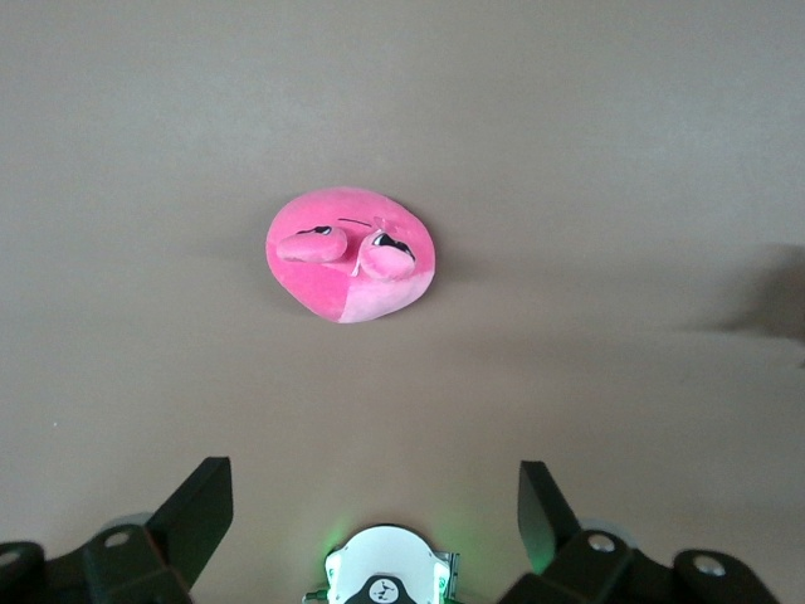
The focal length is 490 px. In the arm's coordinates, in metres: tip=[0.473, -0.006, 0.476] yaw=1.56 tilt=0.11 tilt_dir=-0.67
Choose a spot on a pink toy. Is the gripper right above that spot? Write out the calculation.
Pink toy: at (347, 251)
Where the gripper would land: (422, 293)
Error right in the image ≈ -0.063 m
Error up in the image ≈ 0.063 m
Image right, in the arm's axes = (cos(yaw), sin(yaw)) = (cos(1.56), sin(1.56)) = (0.011, 1.000)
Image up, in the arm's axes = (-sin(yaw), cos(yaw)) = (-1.000, 0.011)
Move = error right · image right + error up · image up = -0.063 · (0.011, 1.000) + 0.063 · (-1.000, 0.011) = (-0.064, -0.062) m
Target = tip + move = (0.473, -0.006) + (-0.064, -0.062) = (0.409, -0.068) m
Length of the move = √((-0.064)² + (-0.062)²) = 0.089 m
Lined up (within 0.02 m)? 0.089 ≥ 0.02, so no
